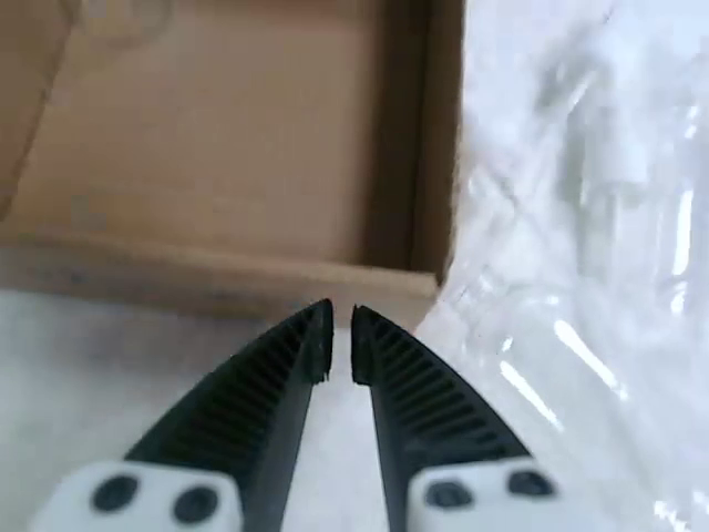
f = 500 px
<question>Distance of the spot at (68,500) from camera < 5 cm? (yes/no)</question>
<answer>no</answer>
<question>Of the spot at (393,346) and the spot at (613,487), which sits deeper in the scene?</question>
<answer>the spot at (613,487)</answer>
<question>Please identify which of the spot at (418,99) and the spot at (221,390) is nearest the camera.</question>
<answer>the spot at (221,390)</answer>
